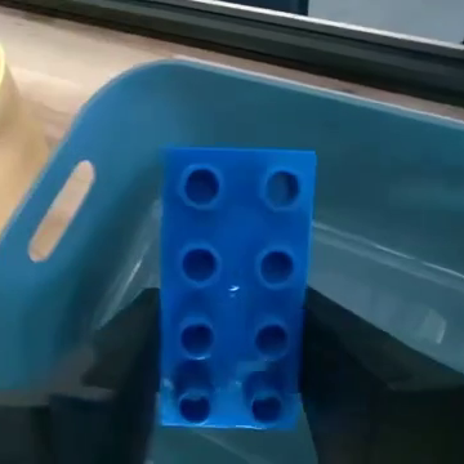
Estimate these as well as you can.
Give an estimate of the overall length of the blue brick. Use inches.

2.4

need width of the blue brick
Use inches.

1.2

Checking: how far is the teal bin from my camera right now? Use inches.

7.0

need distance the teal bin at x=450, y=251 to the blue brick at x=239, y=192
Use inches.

5.5

